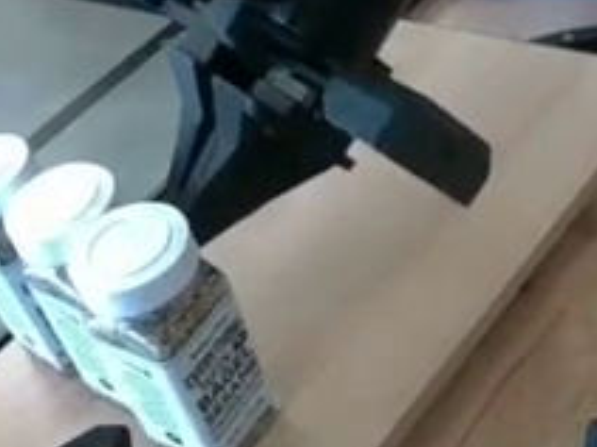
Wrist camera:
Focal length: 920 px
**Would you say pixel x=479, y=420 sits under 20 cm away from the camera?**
no

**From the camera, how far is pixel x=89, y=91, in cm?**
235.5

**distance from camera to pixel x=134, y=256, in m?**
0.296

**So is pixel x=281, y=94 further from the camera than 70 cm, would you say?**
no

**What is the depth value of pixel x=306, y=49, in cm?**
31.9

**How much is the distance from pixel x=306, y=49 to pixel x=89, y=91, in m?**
2.123

